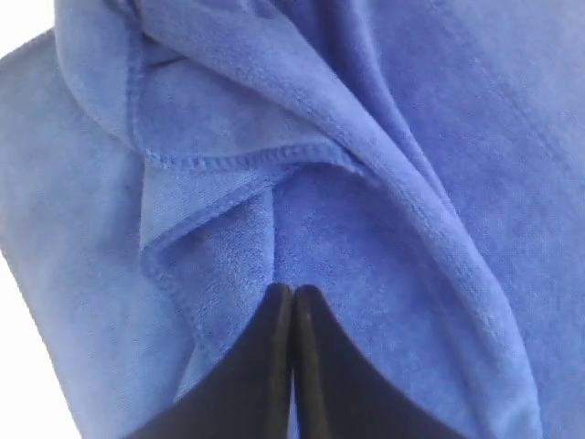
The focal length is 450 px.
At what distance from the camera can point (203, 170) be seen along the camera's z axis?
0.605ft

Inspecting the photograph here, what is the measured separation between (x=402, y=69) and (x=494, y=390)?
0.421 ft

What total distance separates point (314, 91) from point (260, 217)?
0.181 ft

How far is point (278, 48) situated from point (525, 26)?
0.092m

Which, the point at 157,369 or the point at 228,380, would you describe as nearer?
the point at 228,380

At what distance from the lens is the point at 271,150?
173mm

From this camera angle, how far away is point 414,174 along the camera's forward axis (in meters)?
0.165

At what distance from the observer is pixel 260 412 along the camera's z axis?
0.210 ft

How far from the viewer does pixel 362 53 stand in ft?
0.587

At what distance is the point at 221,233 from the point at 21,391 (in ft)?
0.496

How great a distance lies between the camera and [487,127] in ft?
0.569

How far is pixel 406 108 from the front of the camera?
17.9 centimetres

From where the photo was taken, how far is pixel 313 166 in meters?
0.179

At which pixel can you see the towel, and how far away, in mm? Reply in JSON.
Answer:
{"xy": [411, 137], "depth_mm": 178}

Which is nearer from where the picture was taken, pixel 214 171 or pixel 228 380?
pixel 228 380

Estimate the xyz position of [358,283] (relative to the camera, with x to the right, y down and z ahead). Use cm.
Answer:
(2.7, 3.3, 18.0)

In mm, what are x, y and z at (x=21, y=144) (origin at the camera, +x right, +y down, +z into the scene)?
(-127, -26, 214)
